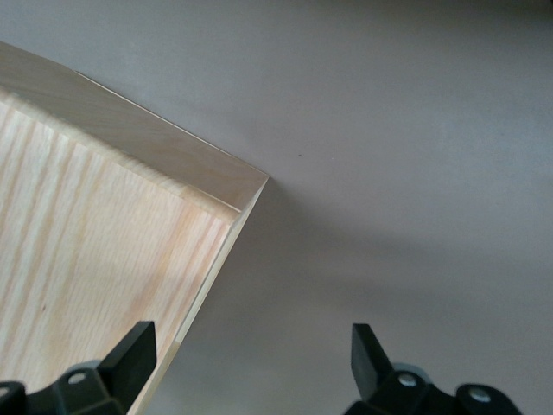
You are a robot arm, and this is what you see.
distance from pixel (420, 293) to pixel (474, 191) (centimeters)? It's about 16.1 cm.
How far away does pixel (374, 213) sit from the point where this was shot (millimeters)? It's roughly 469 mm from the lens.
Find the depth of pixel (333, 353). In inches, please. Somewhere near 21.0 in.
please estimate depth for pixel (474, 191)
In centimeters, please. That's 45.4 cm.
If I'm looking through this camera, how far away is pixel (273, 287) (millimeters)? 511 mm.
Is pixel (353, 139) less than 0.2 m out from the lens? Nope.
